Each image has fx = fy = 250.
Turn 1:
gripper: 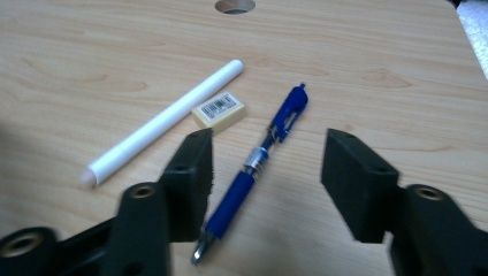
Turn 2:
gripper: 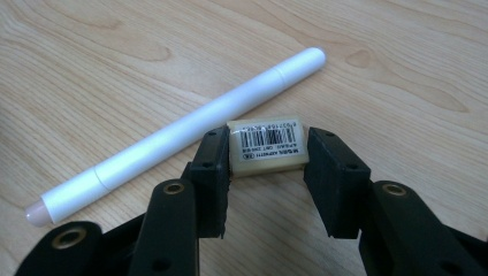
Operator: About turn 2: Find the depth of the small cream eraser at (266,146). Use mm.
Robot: 104 millimetres.
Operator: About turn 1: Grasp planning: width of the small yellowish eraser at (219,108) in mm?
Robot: Just about 24 millimetres.
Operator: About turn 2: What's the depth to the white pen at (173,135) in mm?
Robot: 108 millimetres.
